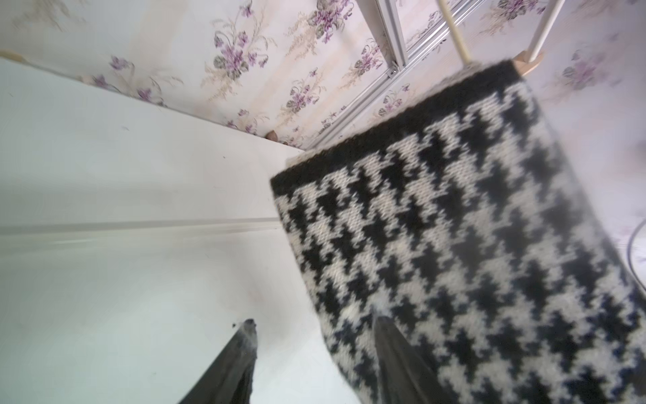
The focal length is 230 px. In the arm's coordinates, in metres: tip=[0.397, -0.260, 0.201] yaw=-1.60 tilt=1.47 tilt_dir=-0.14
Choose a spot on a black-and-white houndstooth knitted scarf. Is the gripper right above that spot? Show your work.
Black-and-white houndstooth knitted scarf: pixel (440, 225)
Going straight down, the gripper lands: below the picture
Error right in the picture ≈ 0.057 m
Error up in the picture ≈ 0.065 m
Picture right, in the arm's axes = (cos(yaw), sin(yaw)) = (cos(-1.60), sin(-1.60)) = (-0.029, -1.000)
Picture up, in the arm's axes = (-sin(yaw), cos(yaw)) = (1.000, -0.029)
Move = error right × picture right + error up × picture up = 0.057 × (-0.029, -1.000) + 0.065 × (1.000, -0.029) = (0.063, -0.059) m
Goal = tip + move = (0.397, -0.260) + (0.063, -0.059) = (0.460, -0.319) m
Length of the move = √(0.063² + (-0.059)²) = 0.086 m
Lined up (within 0.02 m)? 0.086 ≥ 0.02, so no
